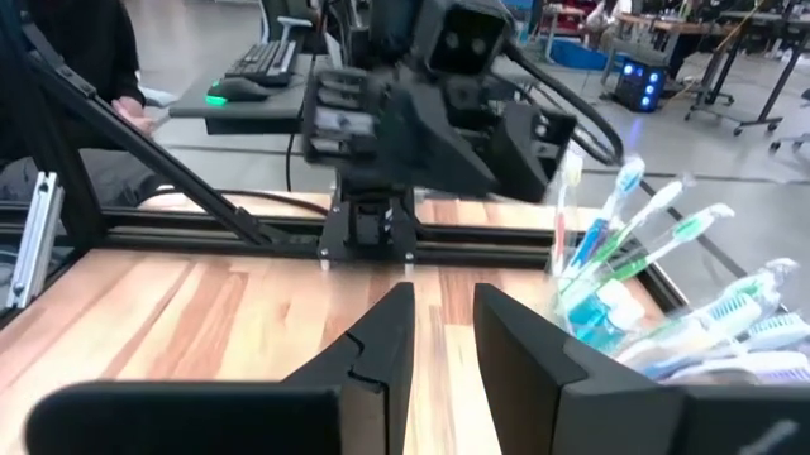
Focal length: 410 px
How far is the toothbrush seen at (630, 172) in front of your fingers, counting only the gripper's forward direction in centimetres? Round it. Tell me briefly.

Roughly 32 centimetres ahead of the tips.

State whether the toothbrush seen at (630, 172) appears left or right of the gripper. Tell me briefly.

Right.

